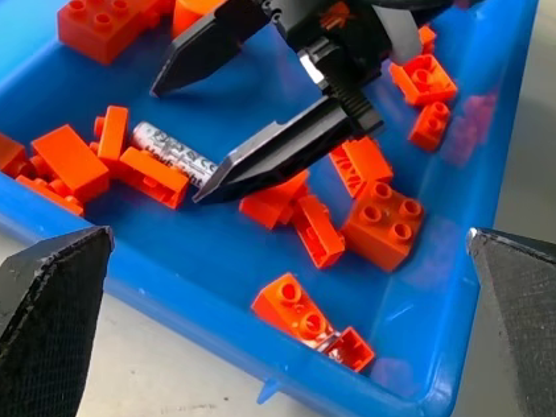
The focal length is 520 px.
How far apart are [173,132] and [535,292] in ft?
0.627

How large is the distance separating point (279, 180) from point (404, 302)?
7.0 centimetres

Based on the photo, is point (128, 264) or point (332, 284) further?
point (332, 284)

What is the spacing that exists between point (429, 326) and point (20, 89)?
0.656 feet

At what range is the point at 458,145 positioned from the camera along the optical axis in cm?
25.8

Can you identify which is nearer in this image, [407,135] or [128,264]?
[128,264]

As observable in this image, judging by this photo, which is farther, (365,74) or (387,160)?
(387,160)

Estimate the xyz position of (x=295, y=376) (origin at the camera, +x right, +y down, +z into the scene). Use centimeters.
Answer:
(0.5, 4.8, 15.1)

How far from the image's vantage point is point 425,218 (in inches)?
9.63

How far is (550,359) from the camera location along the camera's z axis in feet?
0.258

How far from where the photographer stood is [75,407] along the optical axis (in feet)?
0.257

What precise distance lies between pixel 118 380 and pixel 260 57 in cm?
18.5

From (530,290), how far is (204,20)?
0.200 meters

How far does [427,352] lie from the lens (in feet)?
0.549

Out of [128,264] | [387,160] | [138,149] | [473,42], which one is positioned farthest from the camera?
[473,42]

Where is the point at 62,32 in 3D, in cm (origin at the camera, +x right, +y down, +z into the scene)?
(-10.4, -8.6, 24.5)

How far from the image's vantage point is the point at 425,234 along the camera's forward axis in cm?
23.3

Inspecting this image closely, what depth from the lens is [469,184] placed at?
0.708 ft

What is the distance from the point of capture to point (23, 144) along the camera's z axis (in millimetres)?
218

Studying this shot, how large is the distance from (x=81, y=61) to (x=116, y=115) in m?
0.051

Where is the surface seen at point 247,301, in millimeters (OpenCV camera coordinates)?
(-13, 38, 214)

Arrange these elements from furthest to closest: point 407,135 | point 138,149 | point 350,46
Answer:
point 407,135 > point 138,149 > point 350,46

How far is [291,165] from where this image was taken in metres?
0.211
